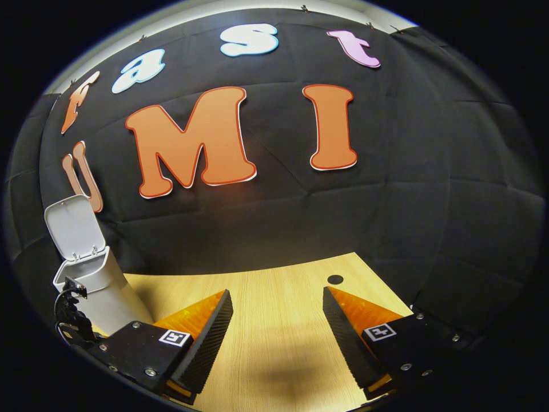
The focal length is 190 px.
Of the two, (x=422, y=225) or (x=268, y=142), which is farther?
(x=422, y=225)

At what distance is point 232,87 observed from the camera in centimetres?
43.1

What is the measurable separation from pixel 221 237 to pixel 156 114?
1.644ft

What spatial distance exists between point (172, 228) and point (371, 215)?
0.735m

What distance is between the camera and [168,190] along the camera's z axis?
510mm

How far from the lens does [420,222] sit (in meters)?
0.707

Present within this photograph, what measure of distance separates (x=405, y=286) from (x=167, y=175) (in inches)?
54.88

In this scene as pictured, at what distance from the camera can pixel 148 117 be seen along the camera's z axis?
40.8 cm

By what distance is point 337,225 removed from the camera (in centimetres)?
65.9

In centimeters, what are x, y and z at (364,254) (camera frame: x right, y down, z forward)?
(40.6, 24.6, 74.3)

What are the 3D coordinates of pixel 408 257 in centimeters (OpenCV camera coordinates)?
(72.9, 30.6, 78.3)

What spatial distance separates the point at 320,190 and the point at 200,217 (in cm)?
40.2

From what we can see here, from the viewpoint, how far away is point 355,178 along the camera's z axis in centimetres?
59.8

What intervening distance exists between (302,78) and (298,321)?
814 mm

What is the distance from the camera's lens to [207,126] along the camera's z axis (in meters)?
0.463

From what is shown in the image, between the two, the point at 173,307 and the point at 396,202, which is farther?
the point at 396,202

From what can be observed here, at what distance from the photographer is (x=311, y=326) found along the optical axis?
1.293ft

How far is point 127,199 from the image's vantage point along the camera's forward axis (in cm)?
49.7

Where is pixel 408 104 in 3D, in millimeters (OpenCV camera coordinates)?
(534, -463, 488)

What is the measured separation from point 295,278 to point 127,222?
66.3 centimetres
